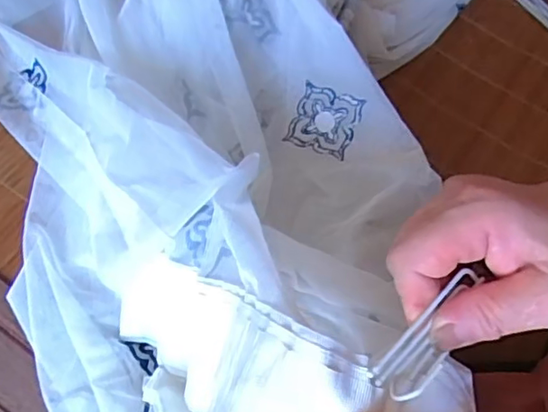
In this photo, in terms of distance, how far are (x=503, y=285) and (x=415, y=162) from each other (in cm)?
18.1

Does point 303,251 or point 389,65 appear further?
point 389,65

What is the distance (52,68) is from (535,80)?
0.46 meters

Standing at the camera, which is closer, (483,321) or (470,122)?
(483,321)

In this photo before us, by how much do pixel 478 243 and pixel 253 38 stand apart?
293 mm

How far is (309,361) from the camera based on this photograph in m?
0.23

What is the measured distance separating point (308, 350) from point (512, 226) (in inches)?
3.70

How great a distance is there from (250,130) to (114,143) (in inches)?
4.18

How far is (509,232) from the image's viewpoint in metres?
0.23

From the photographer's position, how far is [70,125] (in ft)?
1.46

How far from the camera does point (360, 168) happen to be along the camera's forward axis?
41.4cm

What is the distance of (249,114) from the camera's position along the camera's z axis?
17.06 inches

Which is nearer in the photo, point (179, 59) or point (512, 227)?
point (512, 227)

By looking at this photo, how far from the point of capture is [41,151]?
44.6 cm

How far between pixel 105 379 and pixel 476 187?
0.29 m

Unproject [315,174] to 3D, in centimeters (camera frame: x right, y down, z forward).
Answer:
(3.0, -2.3, 42.6)

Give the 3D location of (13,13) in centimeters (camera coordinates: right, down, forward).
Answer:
(-23.6, -17.5, 50.9)

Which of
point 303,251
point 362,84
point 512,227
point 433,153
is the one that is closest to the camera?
point 512,227

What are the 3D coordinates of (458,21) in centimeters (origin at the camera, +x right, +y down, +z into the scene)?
(18.9, -19.0, 59.5)

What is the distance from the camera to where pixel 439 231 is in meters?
0.23

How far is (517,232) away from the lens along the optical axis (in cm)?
22.8

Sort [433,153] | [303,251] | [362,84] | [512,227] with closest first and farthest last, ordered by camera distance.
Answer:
[512,227]
[303,251]
[362,84]
[433,153]

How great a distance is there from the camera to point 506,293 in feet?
0.76
